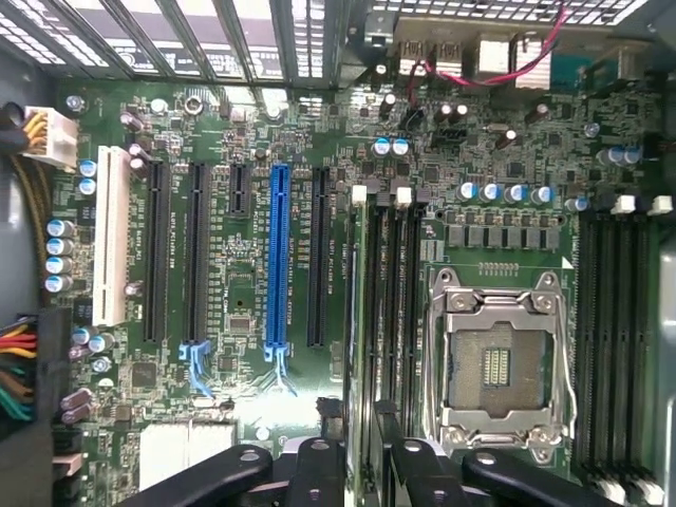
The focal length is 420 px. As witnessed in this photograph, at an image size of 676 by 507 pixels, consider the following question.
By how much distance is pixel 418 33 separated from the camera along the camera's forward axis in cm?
19.6

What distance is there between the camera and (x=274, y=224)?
211 mm

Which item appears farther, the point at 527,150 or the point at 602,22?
the point at 527,150

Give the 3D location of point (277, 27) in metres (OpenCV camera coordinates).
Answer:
(-0.024, -0.091, 0.162)

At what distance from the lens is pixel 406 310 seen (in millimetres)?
219

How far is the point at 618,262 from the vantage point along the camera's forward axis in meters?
0.223

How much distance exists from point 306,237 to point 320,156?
4.3cm

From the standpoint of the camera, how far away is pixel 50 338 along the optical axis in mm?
193

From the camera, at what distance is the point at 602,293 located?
22.2 centimetres

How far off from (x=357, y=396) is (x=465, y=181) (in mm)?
127

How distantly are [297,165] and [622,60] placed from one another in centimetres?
16.9

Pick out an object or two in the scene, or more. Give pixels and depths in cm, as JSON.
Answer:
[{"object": "empty processor socket", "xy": [496, 364], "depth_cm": 22.1}, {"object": "ram", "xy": [359, 317], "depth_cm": 19.5}]

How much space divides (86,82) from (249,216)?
10.8 centimetres

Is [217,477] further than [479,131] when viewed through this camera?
No

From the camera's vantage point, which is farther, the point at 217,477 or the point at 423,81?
the point at 423,81

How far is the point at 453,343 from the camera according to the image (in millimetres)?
219

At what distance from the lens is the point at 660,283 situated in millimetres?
228

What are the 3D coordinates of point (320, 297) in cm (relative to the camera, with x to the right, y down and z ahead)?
(-0.9, 2.0, 21.7)
